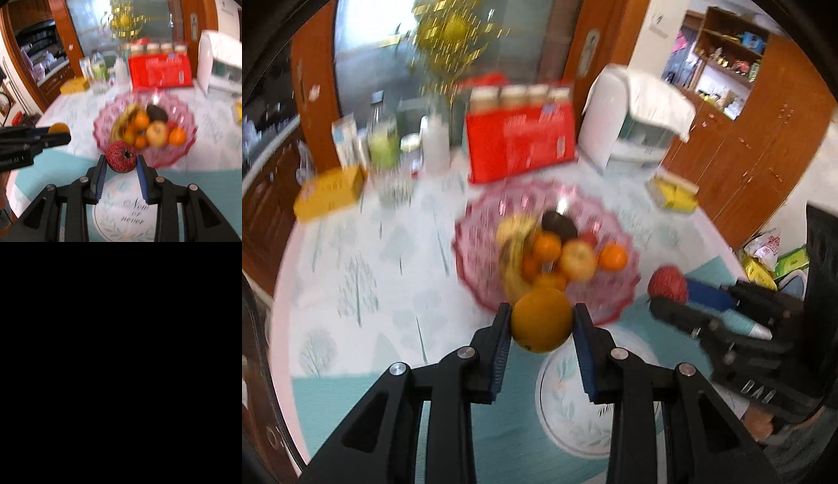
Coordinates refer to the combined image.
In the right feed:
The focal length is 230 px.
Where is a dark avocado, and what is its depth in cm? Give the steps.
Location: (558, 225)
Edge pixels: (542, 213), (576, 237)
Apparent size = √((576 − 542)² + (237 − 213)²) = 42 px
Physical size ≈ 6.5 cm
Depth = focal length × physical size / apparent size = 230 × 6.5 / 42 = 35.6 cm
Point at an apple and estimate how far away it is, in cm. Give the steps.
Location: (577, 261)
Edge pixels: (572, 281), (584, 240)
Apparent size = √((584 − 572)² + (281 − 240)²) = 43 px
Physical size ≈ 6.2 cm
Depth = focal length × physical size / apparent size = 230 × 6.2 / 43 = 33.2 cm
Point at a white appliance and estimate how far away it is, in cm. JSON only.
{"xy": [629, 123], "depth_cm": 44.5}
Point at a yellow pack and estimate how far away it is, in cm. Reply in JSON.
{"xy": [675, 193], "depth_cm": 51.1}
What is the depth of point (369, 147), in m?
0.369
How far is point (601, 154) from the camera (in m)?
0.534
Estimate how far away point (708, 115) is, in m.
1.265
